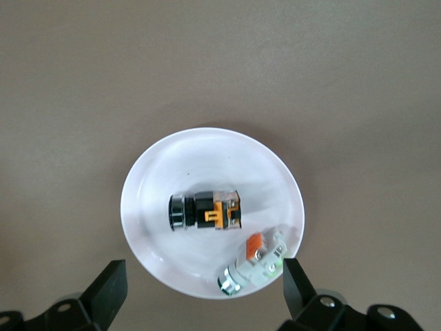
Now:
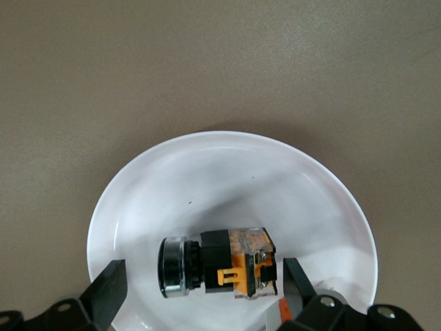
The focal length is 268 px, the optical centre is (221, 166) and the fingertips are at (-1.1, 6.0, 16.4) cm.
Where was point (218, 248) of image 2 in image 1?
[205, 201]
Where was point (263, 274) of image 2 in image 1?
[233, 215]
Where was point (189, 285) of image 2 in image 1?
[187, 223]
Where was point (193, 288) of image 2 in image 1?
[190, 225]
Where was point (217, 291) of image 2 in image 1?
[204, 226]
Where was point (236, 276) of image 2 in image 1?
[216, 216]
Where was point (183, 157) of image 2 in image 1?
[183, 144]
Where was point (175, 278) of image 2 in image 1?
[179, 218]
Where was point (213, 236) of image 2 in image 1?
[203, 193]
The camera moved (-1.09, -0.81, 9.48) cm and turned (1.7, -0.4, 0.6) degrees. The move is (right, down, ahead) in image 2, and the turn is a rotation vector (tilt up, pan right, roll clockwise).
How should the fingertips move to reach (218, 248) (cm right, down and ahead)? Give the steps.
In image 1: (205, 201)
Lens distortion: small
Corrected for the turn = (205, 201) rotated by (-1.7, 0.4, -0.6) degrees = (207, 209)
Shift in y = 209 − 248 = -39 px
Pixels from centre = 209 − 166 = 43 px
Depth = (focal length × move down − pixels from centre × move ahead) / shift = (268 × (-0.81) − 43 × 9.48) / (-39) = (-217.08 − 407.64) / (-39) = -624.72 / (-39) = 16.0 cm
Right of the camera = (x − centre x) × depth / focal length = (218 − 221) × 16.0 / 268 = -0.2 cm
Down from the camera = (y − centre y) × depth / focal length = (248 − 166) × 16.0 / 268 = 4.9 cm
Offset = (right, down, depth) − fingertips = (-0.2, 4.9, 16.0) − (-1.1, 6.0, 16.4) = (0.9, -1.1, -0.4) cm
Is that point where the fingertips would close? maybe
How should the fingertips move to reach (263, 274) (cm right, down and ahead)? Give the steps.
In image 1: (233, 215)
Lens distortion: small
Corrected for the turn = (233, 215) rotated by (-1.7, 0.4, -0.6) degrees = (236, 223)
Shift in y = 223 − 274 = -51 px
Pixels from centre = 223 − 166 = 57 px
Depth = (focal length × move down − pixels from centre × move ahead) / shift = (268 × (-0.81) − 57 × 9.48) / (-51) = (-217.08 − 540.36) / (-51) = -757.44 / (-51) = 14.9 cm
Right of the camera = (x − centre x) × depth / focal length = (263 − 221) × 14.9 / 268 = 2.3 cm
Down from the camera = (y − centre y) × depth / focal length = (274 − 166) × 14.9 / 268 = 6.0 cm
Offset = (right, down, depth) − fingertips = (2.3, 6.0, 14.9) − (-1.1, 6.0, 16.4) = (3.4, 0.0, -1.5) cm
Is that point where the fingertips would close? maybe
